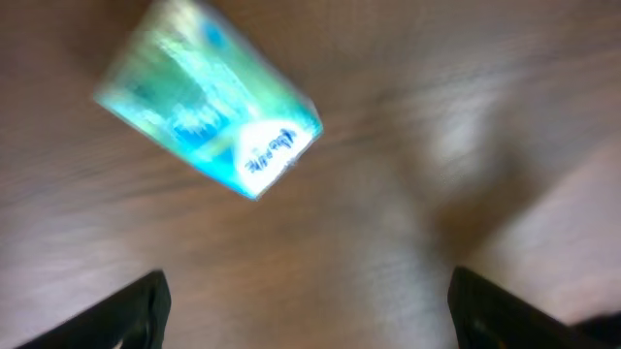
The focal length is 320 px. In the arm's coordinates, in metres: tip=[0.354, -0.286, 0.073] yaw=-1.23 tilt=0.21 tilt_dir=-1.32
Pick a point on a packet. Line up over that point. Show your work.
Packet: pixel (192, 87)
Where the gripper would land: (277, 168)
Error right in the picture ≈ -0.031 m
Error up in the picture ≈ 0.050 m
Picture right, in the arm's axes = (cos(yaw), sin(yaw)) = (cos(-1.23), sin(-1.23)) = (0.334, -0.942)
Picture up, in the arm's axes = (-sin(yaw), cos(yaw)) = (0.942, 0.334)
Move = error right × picture right + error up × picture up = -0.031 × (0.334, -0.942) + 0.050 × (0.942, 0.334) = (0.037, 0.046) m
New position = tip + move = (0.354, -0.286) + (0.037, 0.046) = (0.391, -0.240) m
Distance to move = √(0.037² + 0.046²) = 0.059 m
Lined up before moving (within 0.02 m)? 0.059 ≥ 0.02, so no
